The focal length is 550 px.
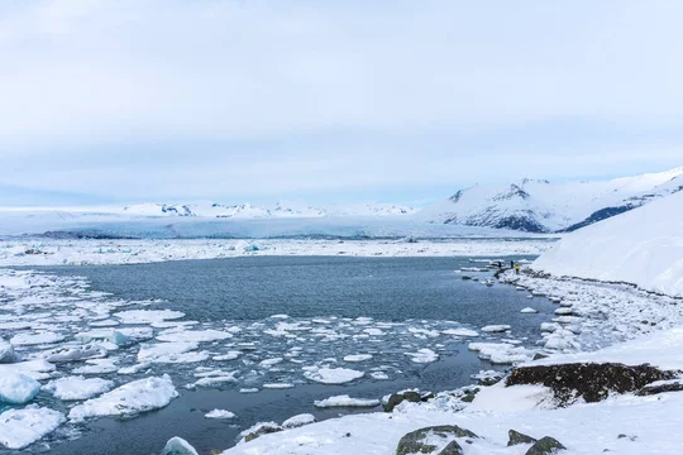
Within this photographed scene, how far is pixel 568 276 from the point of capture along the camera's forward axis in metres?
29.5

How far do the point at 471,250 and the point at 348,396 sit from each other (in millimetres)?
54166

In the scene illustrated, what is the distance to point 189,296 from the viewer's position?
25.6 metres

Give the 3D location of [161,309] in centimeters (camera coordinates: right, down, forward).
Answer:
(-720, 326, 2182)

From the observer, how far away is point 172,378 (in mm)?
11901

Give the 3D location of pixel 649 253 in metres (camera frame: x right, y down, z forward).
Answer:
(13.56, 1.15, 24.62)

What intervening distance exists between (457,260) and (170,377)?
39.1m

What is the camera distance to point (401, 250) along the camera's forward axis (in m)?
61.4

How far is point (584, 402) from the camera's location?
26.7ft

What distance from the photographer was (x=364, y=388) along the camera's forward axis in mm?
11186

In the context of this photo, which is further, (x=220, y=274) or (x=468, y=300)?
(x=220, y=274)

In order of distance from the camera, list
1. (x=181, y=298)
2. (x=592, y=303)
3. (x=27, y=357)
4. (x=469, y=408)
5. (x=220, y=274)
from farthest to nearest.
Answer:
(x=220, y=274)
(x=181, y=298)
(x=592, y=303)
(x=27, y=357)
(x=469, y=408)

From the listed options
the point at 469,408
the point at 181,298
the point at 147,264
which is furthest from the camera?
the point at 147,264

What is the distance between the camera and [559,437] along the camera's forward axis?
6.10 m

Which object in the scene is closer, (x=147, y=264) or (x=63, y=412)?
(x=63, y=412)

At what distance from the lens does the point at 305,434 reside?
7.13 metres

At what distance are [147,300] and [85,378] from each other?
13177mm

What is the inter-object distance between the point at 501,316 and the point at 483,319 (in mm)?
908

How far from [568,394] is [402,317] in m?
11.3

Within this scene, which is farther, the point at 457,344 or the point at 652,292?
the point at 652,292

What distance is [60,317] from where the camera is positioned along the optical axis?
1914 centimetres

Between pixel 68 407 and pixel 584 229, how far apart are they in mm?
30196

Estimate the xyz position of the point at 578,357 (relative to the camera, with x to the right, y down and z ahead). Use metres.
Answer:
(4.02, 2.20, 9.46)
